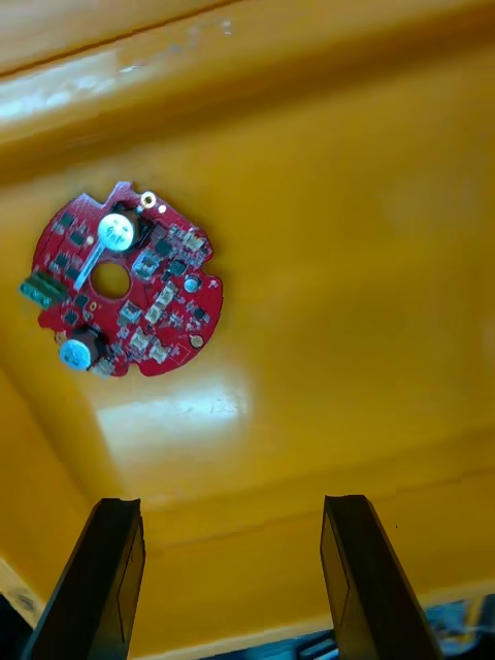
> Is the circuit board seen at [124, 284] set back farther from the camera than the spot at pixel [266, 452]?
no
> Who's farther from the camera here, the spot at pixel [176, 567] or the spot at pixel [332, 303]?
the spot at pixel [176, 567]
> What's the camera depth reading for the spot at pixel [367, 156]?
18 centimetres
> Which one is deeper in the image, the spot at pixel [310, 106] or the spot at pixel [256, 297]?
the spot at pixel [256, 297]
